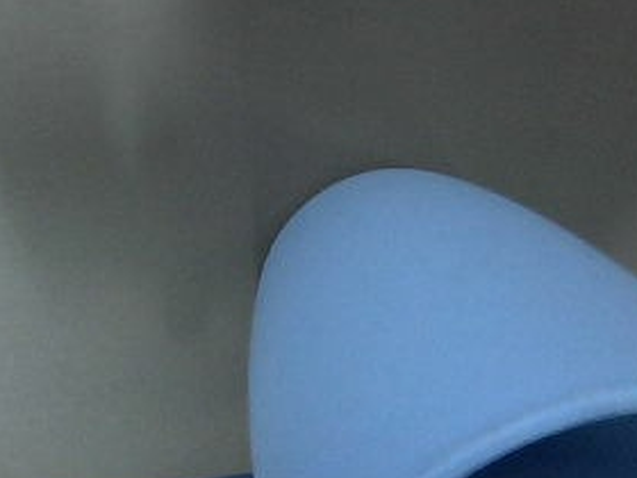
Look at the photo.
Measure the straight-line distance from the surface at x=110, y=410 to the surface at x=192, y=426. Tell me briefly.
Straight line: 0.7 inches.
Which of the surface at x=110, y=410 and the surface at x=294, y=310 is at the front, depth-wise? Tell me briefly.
The surface at x=294, y=310, by the look of it.
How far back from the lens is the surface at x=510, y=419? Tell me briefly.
I'd estimate 4.8 inches.
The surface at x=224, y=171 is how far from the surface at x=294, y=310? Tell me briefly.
Around 2.0 inches, point to point.
